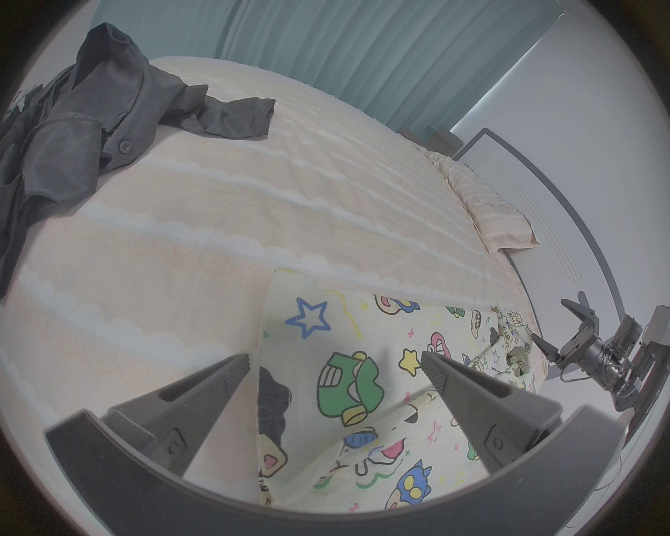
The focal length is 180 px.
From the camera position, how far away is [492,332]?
0.249 metres

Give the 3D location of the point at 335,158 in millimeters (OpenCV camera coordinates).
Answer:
(2, -180, 269)

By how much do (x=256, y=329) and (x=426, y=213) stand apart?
1.223 ft

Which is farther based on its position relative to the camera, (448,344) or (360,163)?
(360,163)

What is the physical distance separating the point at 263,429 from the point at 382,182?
365 millimetres

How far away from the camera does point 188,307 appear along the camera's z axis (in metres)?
0.088

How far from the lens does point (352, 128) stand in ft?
1.485

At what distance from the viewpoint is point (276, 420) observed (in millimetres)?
74

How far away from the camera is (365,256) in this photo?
0.181 m

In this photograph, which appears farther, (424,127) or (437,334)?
(424,127)

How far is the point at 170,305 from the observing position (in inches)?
3.28

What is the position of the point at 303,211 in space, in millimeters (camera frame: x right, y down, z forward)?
(-30, -56, 172)

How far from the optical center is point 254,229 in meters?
0.135

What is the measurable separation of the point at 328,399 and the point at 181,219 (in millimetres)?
161

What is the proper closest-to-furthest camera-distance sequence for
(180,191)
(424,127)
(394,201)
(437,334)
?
1. (180,191)
2. (437,334)
3. (394,201)
4. (424,127)

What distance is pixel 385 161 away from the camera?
0.403 m

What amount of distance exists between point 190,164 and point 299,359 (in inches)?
8.02

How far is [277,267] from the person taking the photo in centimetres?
12.9

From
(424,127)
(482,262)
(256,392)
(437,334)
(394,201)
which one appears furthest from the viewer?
(424,127)

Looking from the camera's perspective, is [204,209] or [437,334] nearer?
[204,209]

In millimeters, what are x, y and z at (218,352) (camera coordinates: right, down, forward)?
(-65, 48, 86)

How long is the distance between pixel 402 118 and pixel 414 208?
1.397m

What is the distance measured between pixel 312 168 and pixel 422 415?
0.287m
